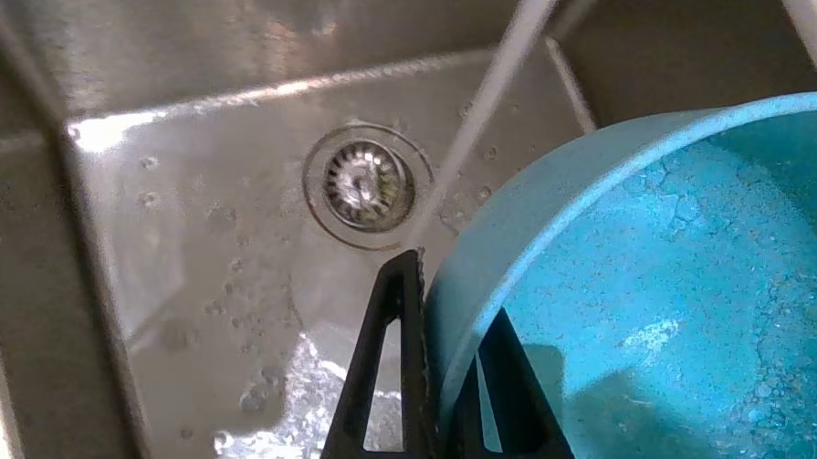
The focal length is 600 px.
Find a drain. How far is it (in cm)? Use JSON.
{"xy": [364, 174], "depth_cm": 51.7}
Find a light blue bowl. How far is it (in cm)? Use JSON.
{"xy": [709, 254], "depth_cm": 14.8}
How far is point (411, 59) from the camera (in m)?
0.543
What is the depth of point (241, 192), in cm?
48.7
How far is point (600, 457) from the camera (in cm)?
16.1
